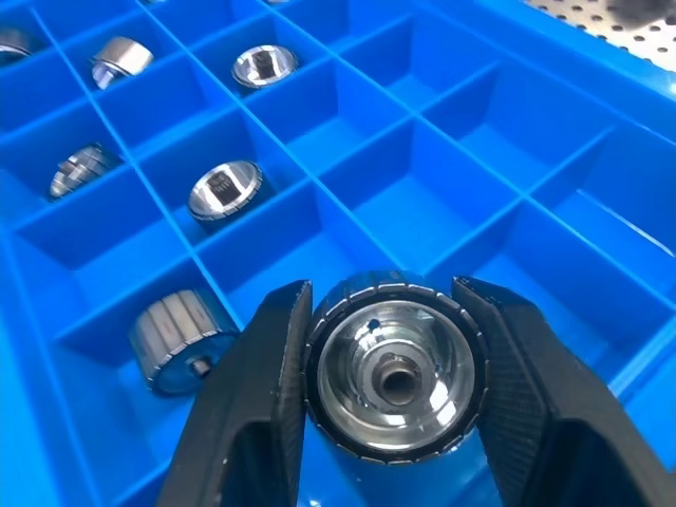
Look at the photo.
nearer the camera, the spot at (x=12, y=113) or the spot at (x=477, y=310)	spot at (x=477, y=310)
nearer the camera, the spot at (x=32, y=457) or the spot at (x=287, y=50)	spot at (x=32, y=457)
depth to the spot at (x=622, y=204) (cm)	16.9
